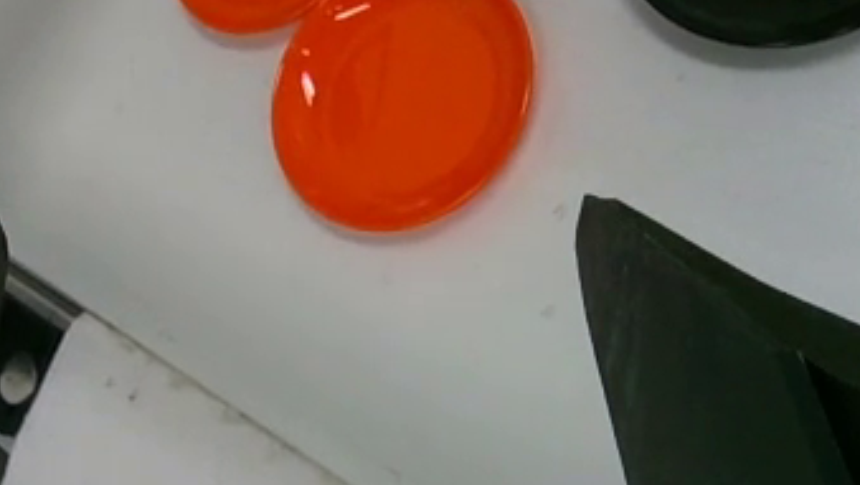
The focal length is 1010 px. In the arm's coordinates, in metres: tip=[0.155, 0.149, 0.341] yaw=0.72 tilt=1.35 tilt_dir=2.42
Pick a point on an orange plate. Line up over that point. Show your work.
Orange plate: at (407, 77)
Spot straight below the gripper: (728, 437)
Error right in the picture ≈ -0.127 m
Error up in the picture ≈ 0.189 m
Picture right, in the arm's axes = (cos(yaw), sin(yaw)) = (cos(0.72), sin(0.72)) = (0.752, 0.659)
Picture up, in the arm's axes = (-sin(yaw), cos(yaw)) = (-0.659, 0.752)
Move = error right * picture right + error up * picture up = -0.127 * (0.752, 0.659) + 0.189 * (-0.659, 0.752) = (-0.220, 0.058) m
New position = tip + move = (0.155, 0.149) + (-0.220, 0.058) = (-0.065, 0.207) m
Length of the move = sqrt((-0.220)^2 + 0.058^2) = 0.228 m
Lined up to begin with (within 0.02 m)? 0.228 >= 0.02, so no
